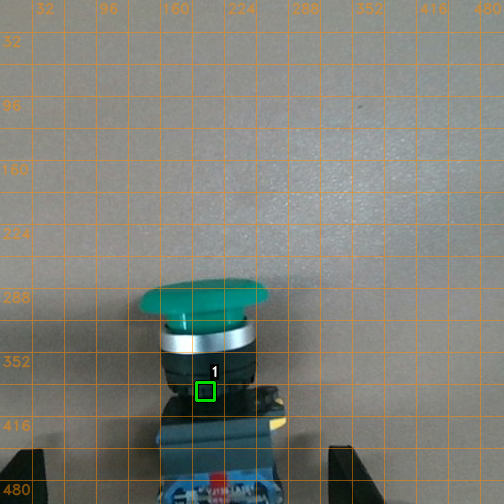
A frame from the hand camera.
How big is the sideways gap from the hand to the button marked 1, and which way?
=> 7 millimeters to the right
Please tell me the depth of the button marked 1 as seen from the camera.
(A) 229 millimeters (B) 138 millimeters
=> B
